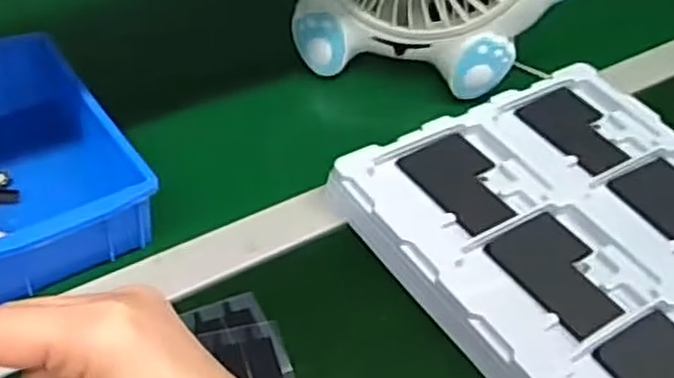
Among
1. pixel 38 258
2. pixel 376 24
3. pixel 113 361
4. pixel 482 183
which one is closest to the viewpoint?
pixel 113 361

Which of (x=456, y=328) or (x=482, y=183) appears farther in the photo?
(x=482, y=183)

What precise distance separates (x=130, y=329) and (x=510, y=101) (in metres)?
0.48

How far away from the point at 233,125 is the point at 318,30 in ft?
0.41

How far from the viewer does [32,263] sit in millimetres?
448

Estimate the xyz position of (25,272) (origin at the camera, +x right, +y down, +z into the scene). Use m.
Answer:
(-0.199, 0.054, 0.446)

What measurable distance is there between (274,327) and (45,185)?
207mm

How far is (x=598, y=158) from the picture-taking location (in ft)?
2.00

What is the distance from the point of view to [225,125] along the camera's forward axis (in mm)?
695

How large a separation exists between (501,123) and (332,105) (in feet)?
0.53

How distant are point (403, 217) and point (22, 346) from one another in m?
0.34

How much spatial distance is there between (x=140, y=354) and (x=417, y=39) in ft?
1.63

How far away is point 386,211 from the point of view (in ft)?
1.68

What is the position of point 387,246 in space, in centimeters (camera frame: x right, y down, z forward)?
(3.4, 4.1, 50.5)

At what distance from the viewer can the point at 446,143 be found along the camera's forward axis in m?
0.59

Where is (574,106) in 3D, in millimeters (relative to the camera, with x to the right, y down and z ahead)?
(209, -71, 665)

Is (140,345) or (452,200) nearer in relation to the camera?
(140,345)

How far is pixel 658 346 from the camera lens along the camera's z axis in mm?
475

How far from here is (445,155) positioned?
57.9 centimetres

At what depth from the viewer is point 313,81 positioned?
68.1 cm

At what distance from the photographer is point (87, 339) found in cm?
20.6

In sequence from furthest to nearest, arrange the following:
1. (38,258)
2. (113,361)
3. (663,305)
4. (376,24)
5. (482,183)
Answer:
(376,24)
(482,183)
(663,305)
(38,258)
(113,361)

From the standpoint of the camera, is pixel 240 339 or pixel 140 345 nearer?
pixel 140 345
